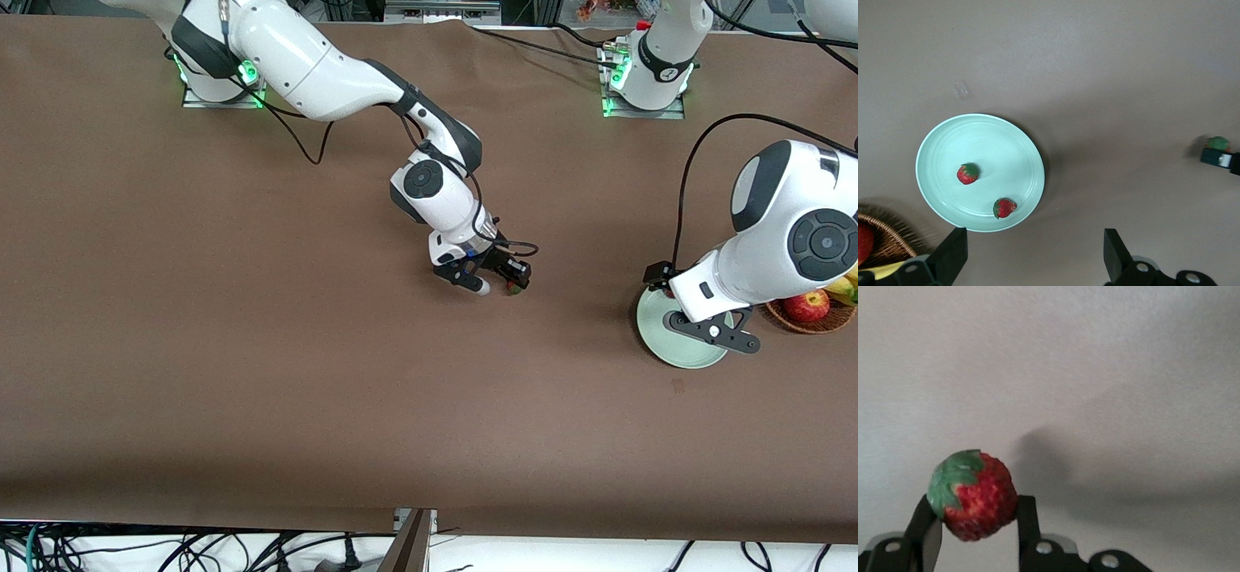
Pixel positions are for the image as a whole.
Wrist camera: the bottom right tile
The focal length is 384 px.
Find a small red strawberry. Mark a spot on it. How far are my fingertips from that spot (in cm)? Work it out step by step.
Where the fingertips would meet: pixel (980, 517), depth ≈ 16.4 cm
Small red strawberry: pixel (975, 493), depth ≈ 14.2 cm
Forward = object depth - fingertip depth = 14.2 - 16.4 = -2.2 cm
Right of the fingertips ≈ -0.1 cm
Down from the fingertips ≈ -1.7 cm
Straight-line distance = sqrt(forward^2 + right^2 + down^2) = sqrt((-2.2)^2 + (-0.1)^2 + (-1.7)^2) = 2.8 cm
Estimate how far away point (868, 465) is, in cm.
26.0
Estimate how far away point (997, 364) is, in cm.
17.8
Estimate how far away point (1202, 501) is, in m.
0.141
